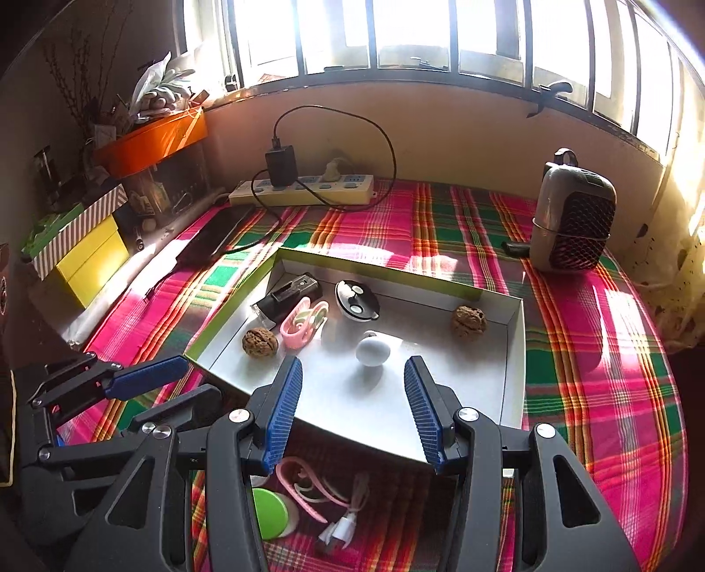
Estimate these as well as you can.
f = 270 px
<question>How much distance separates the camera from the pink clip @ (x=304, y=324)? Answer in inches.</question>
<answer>8.6 in</answer>
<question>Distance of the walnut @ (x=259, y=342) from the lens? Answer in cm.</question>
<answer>20.2 cm</answer>
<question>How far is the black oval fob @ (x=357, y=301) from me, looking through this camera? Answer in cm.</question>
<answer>23.4 cm</answer>
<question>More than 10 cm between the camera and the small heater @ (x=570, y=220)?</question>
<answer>yes</answer>
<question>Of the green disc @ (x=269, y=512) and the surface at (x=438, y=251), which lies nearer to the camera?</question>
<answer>the green disc @ (x=269, y=512)</answer>
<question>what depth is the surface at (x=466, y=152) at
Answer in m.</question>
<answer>0.412 m</answer>
